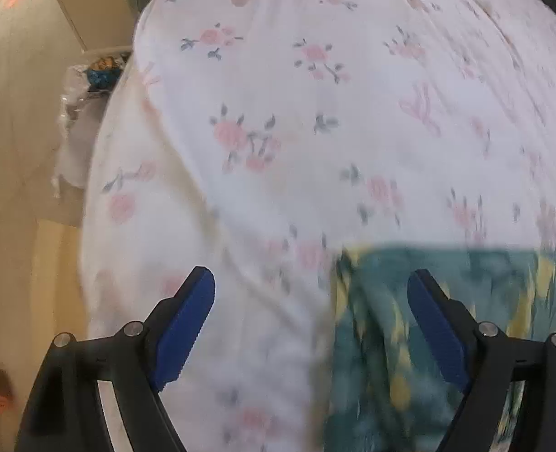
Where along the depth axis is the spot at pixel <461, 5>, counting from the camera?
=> About 25.7 cm
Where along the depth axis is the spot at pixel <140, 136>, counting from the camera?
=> About 17.1 cm
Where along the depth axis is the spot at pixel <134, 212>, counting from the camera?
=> About 16.2 cm
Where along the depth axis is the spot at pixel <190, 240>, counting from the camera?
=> About 16.5 cm
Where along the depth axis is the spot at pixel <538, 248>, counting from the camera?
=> About 20.2 cm
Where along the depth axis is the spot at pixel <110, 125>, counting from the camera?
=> About 17.7 cm
